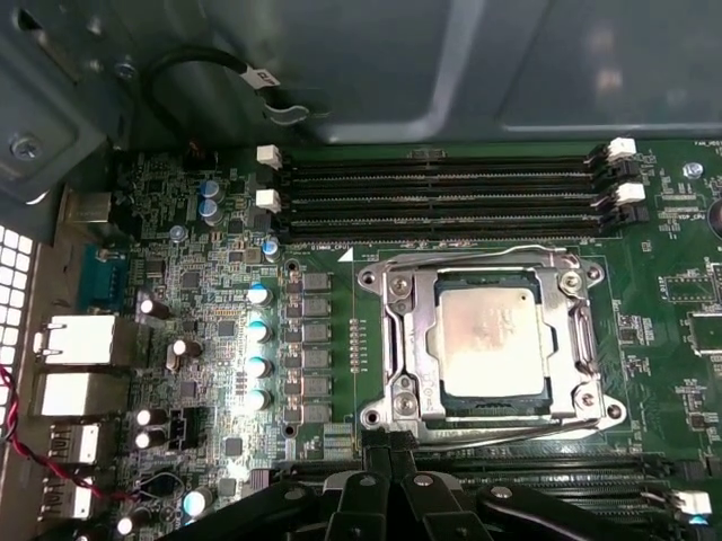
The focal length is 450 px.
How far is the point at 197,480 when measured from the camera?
0.553 feet

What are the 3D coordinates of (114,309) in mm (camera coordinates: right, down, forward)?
(-102, 14, 183)

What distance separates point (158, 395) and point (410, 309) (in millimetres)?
106

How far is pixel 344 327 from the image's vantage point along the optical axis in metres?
0.182

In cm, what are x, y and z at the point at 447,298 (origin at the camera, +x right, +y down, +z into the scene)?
(3.4, 0.9, 17.7)

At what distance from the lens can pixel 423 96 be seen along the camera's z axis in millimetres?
179

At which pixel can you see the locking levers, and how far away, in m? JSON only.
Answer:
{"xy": [496, 251], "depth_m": 0.186}

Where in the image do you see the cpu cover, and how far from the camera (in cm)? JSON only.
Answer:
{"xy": [583, 339], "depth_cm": 17.4}

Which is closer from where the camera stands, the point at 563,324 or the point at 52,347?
the point at 52,347

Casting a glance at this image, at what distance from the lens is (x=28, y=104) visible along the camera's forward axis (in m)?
0.123

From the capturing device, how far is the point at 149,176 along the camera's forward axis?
0.201 m

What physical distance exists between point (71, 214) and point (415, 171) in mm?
138

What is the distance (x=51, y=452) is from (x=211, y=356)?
0.205 feet

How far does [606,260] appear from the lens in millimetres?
188

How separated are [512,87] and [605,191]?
0.196ft

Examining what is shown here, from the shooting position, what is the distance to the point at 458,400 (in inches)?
6.70

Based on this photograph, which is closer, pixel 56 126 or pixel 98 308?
pixel 56 126

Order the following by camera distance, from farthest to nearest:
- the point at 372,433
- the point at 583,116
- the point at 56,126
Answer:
the point at 583,116, the point at 372,433, the point at 56,126

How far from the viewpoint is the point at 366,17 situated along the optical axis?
0.140 meters
